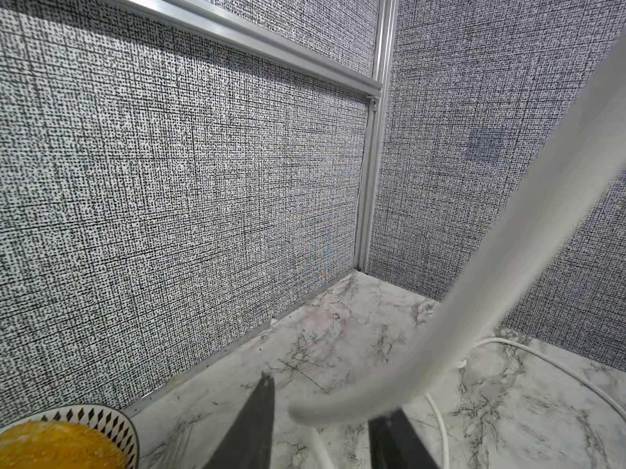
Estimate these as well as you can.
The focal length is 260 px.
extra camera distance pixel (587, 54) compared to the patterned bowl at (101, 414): 6.4 inches.
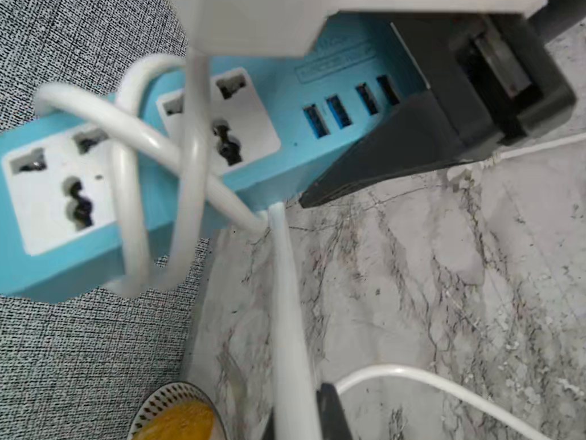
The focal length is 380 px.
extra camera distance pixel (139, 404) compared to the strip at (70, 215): 18.3 inches.
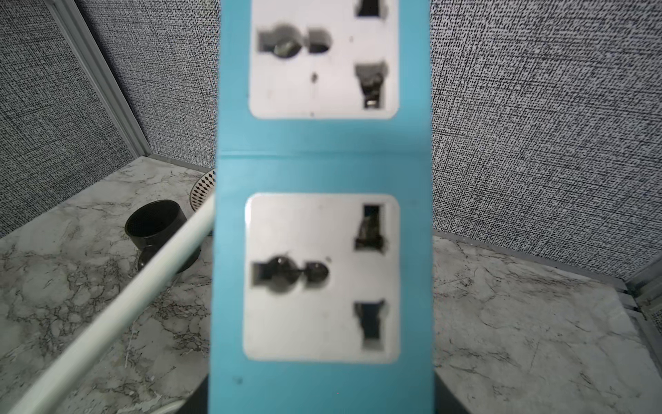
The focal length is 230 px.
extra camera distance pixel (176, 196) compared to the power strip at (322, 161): 21.2 inches.
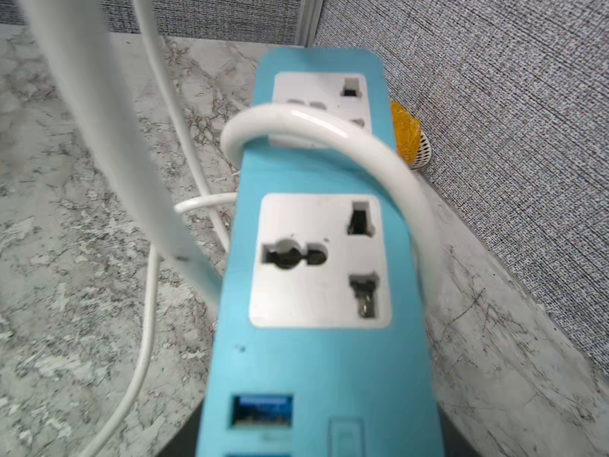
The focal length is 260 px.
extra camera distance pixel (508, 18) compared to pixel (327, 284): 11.6 inches.
